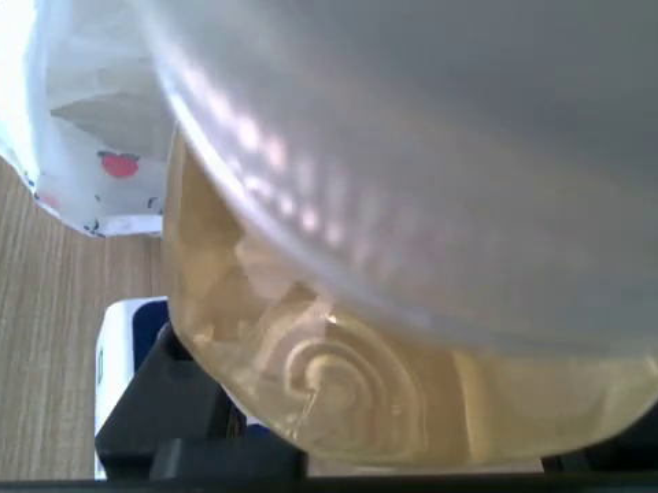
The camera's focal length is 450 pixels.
Input: Which of the two, pixel column 114, row 336 or pixel column 22, row 51, is further from the camera?
a) pixel column 22, row 51
b) pixel column 114, row 336
Output: a
Input: Estimate the camera's range to pixel column 47, row 259.
a) 61.2 cm
b) 42.6 cm
c) 29.7 cm
Output: c
Input: Does the camera see pixel column 145, row 247 from a shorter distance than pixel column 11, row 292?
a) No
b) Yes
Output: a
Input: What depth does the camera see pixel column 11, row 36 at?
a) 15.1 cm
b) 50.7 cm
c) 27.7 cm
d) 8.3 cm
Output: c
Input: Is the gap between the camera and pixel column 69, row 252 smaller than 50 cm?
a) Yes
b) No
Output: a
